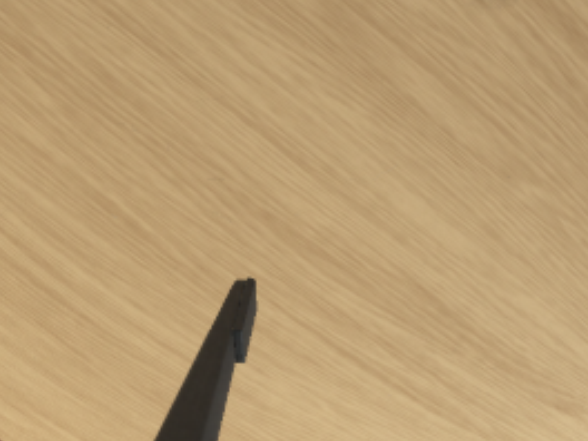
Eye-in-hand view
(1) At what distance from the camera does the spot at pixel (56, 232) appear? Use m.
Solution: 0.281 m
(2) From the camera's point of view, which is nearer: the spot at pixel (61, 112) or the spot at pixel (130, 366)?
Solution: the spot at pixel (61, 112)
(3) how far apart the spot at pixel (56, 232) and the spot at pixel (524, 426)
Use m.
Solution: 0.315 m
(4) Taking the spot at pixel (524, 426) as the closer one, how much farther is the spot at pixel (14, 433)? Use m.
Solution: 0.059 m
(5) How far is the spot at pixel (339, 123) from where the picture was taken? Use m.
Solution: 0.237 m
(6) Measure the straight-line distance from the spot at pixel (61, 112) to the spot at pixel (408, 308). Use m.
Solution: 0.204 m
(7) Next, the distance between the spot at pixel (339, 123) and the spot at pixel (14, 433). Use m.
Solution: 0.362 m
